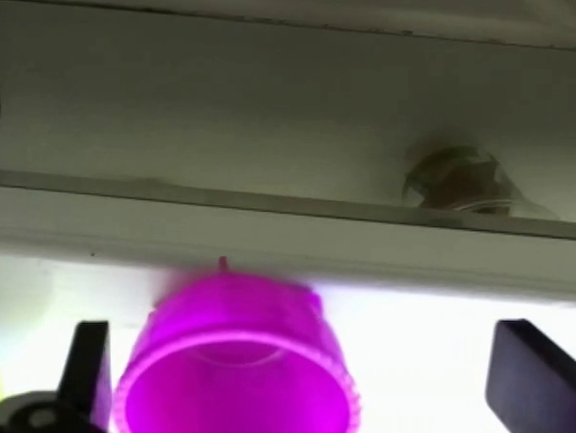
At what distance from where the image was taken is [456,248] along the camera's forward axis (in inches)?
8.21

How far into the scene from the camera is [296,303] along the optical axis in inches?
6.78

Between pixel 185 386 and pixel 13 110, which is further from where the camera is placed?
pixel 13 110

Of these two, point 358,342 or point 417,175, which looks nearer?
point 358,342

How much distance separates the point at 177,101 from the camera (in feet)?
1.495

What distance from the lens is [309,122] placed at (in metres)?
0.470

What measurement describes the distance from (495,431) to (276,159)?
0.283 m

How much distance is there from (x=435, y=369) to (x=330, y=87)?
0.912 feet

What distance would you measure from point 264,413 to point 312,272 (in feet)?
0.130

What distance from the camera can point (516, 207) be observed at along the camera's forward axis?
0.415 meters

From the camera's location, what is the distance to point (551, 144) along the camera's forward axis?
49.0 centimetres

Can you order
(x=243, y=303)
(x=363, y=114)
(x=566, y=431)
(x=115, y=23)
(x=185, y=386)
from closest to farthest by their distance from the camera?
(x=566, y=431), (x=243, y=303), (x=185, y=386), (x=115, y=23), (x=363, y=114)

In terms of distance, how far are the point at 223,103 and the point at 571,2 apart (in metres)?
0.200

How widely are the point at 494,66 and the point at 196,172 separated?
19.6cm

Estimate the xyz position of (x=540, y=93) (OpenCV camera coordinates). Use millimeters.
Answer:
(152, -75, 471)

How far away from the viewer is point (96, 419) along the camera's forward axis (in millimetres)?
123

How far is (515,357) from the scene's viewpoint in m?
0.155

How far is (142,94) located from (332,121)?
124 mm

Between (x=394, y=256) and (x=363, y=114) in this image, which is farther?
(x=363, y=114)

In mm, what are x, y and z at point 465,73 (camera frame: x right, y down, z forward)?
(106, -86, 462)

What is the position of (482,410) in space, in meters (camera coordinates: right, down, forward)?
(0.058, 0.059, 0.224)

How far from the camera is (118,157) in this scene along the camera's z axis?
1.563ft

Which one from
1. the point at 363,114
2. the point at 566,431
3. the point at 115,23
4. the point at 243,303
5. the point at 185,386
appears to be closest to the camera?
the point at 566,431
